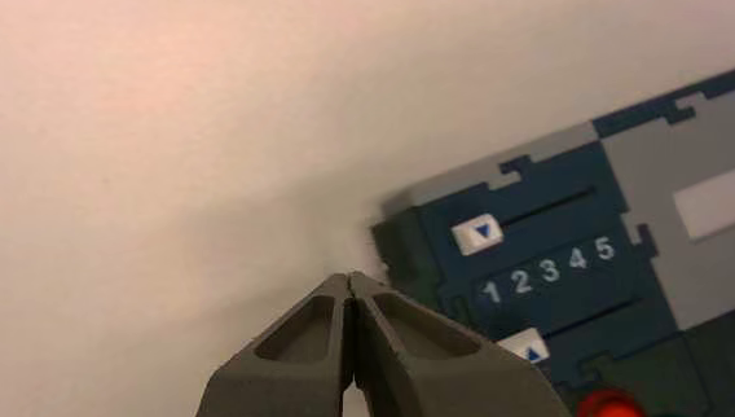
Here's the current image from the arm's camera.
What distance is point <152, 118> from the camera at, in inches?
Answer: 13.3
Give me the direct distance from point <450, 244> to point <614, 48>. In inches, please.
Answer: 8.4
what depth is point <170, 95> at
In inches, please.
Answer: 13.4
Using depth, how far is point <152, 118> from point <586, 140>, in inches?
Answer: 9.8
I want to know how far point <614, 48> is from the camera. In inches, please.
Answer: 15.3
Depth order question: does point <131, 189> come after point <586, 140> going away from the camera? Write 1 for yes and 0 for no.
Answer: 1
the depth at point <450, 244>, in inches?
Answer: 10.5
